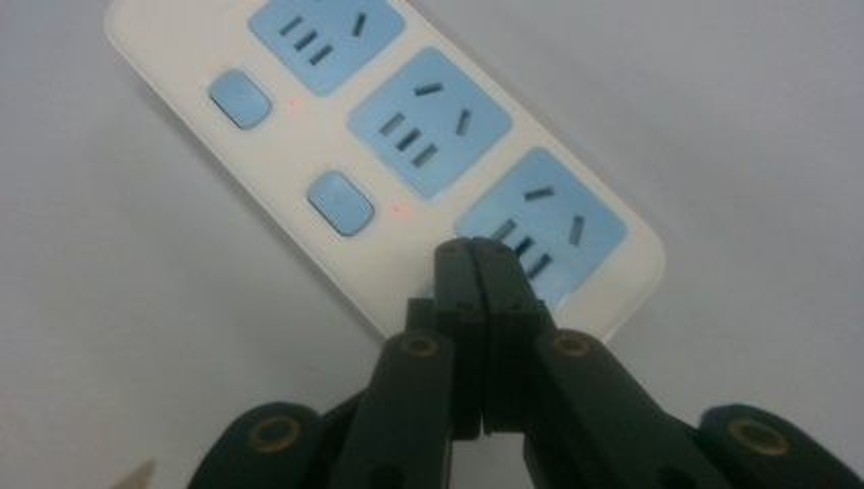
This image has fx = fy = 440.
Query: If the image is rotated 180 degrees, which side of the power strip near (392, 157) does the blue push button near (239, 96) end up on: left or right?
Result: right
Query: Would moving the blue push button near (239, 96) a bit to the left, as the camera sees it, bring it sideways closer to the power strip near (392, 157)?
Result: no
